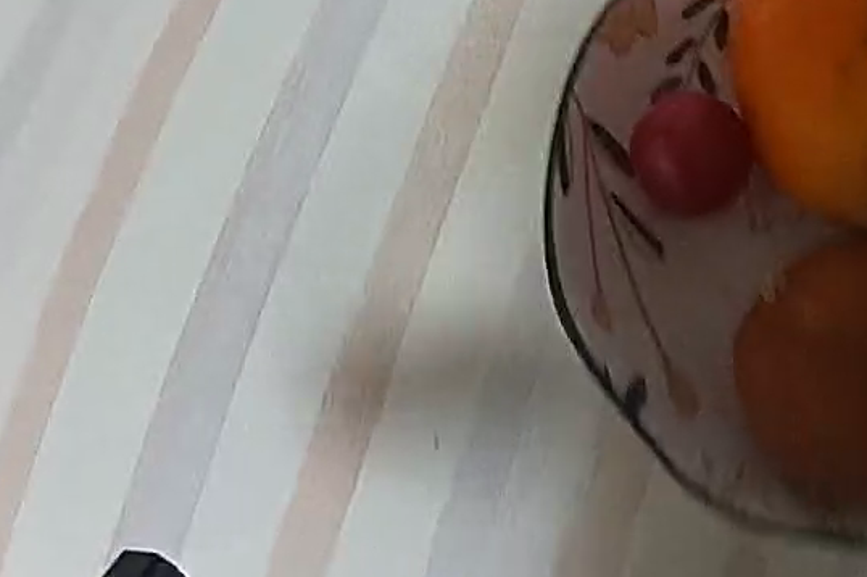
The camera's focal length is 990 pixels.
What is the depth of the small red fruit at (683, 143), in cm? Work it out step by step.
True span ≈ 2.9 cm
Edges: (654, 99), (726, 207)
Span in pixels = sqrt((726 - 654)^2 + (207 - 99)^2) = 130 px
Depth = focal length * true span / span in pixels = 990 * 2.9 / 130 = 22.1 cm
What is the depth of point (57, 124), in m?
0.237
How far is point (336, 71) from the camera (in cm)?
24.8
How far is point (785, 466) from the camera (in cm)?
19.1
